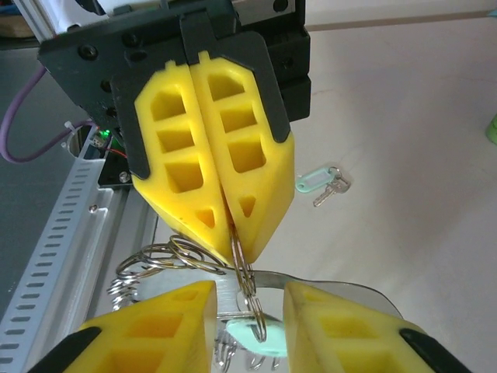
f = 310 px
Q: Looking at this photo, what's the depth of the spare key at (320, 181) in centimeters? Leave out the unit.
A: 35.3
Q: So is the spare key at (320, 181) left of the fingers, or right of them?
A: right
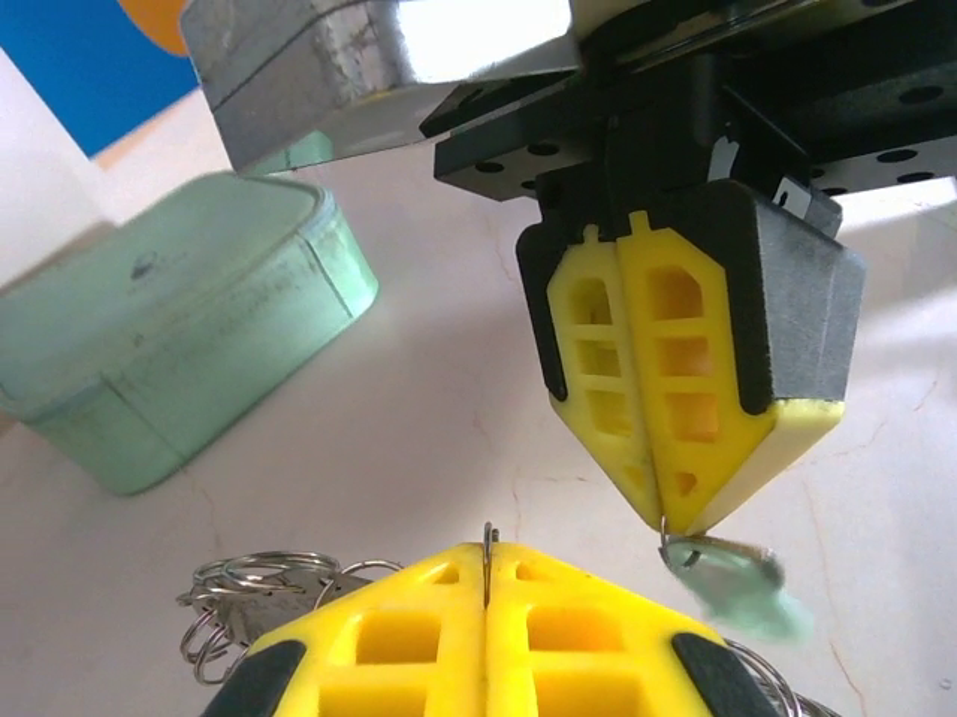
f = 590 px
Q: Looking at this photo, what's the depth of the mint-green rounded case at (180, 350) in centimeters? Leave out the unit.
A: 37.1
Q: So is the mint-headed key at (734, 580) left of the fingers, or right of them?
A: right
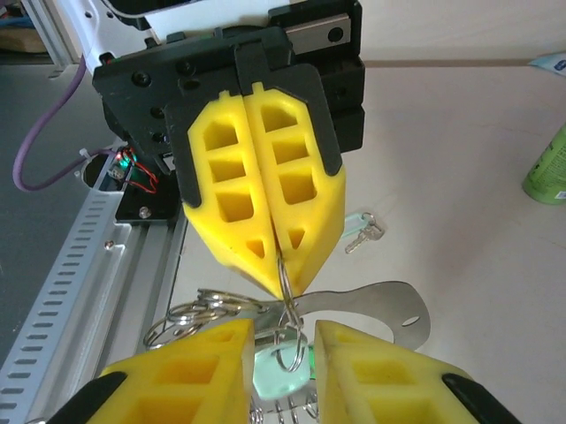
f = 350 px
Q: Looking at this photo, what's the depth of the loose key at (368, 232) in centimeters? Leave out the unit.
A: 37.9
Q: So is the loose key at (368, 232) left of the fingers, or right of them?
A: right
